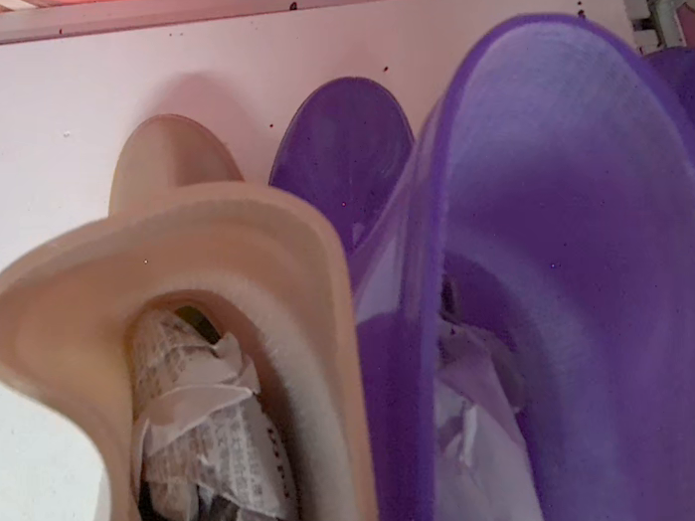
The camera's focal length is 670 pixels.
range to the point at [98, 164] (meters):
0.380
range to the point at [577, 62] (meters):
0.129
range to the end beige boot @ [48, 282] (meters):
0.111
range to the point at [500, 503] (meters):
0.165
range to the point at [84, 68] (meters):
0.388
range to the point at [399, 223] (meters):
0.124
